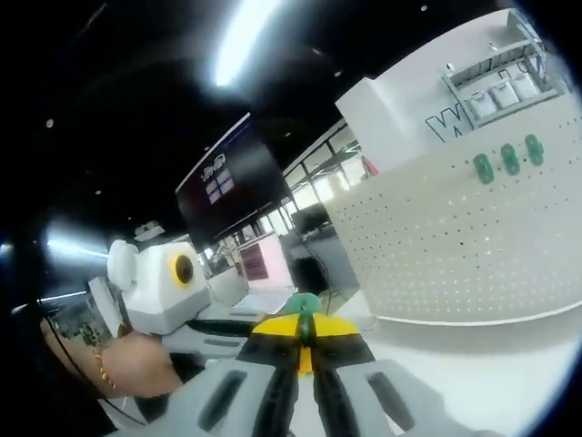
Report the depth value at pixel 324,60. Answer in metres. Tell me briefly.
The depth is 1.72 metres.
How much distance separates the camera from pixel 418,300, in metres? Tell me briefly.
0.35 metres, roughly.
distance camera pixel 378,188
Answer in metres. Tell me briefly.
0.34 metres, roughly.
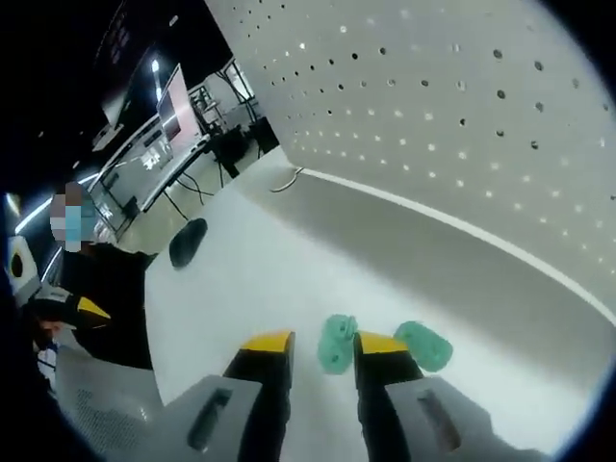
Report the depth value at pixel 225,94. Answer in metres. Tell me briefly.
The depth is 3.73 metres.
How much distance separates the camera from pixel 178,354, in metres? Tell me briefly.
0.17 metres, roughly.
distance camera pixel 317,366
Answer in metres. Tell me briefly.
0.13 metres, roughly.
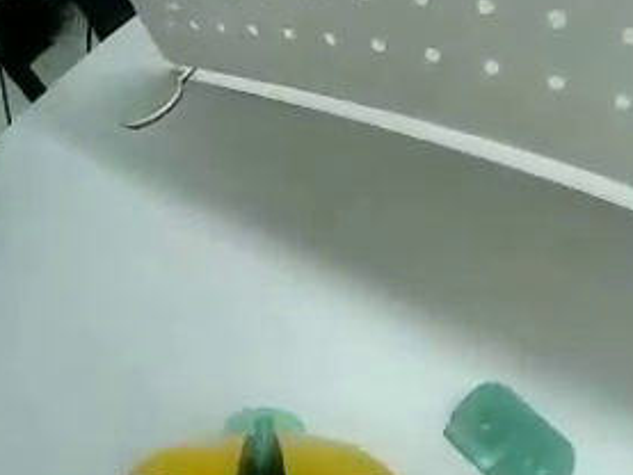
Report the depth value at pixel 316,10. Answer in metres. Tell me briefly.
The depth is 0.20 metres.
How much distance separates the camera from pixel 113,288, in metres? Tell me briefly.
0.22 metres, roughly.
distance camera pixel 14,396
Answer in metres. Tell me briefly.
0.20 metres, roughly.
